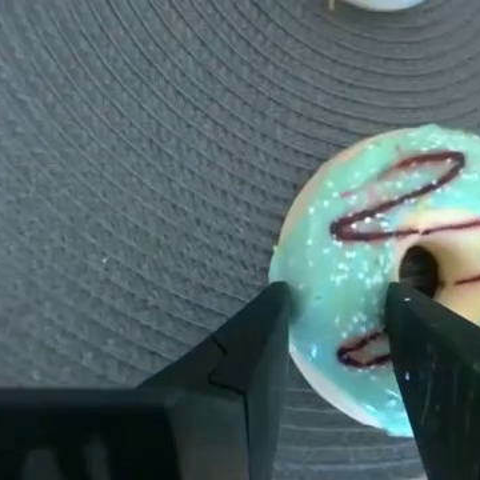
Prompt: How far past the fingertips, in the pointing direction, is the green donut seen at x=451, y=228?
Response: about 8 millimeters

Prompt: In this wrist-cam shot, is the green donut seen at x=451, y=228 right of the fingers? Reply YES or NO.
Response: YES

Prompt: How far should the fingers shift up or down, in the wrist frame, to be in line with the green donut seen at x=451, y=228?
Response: up: 20 millimeters

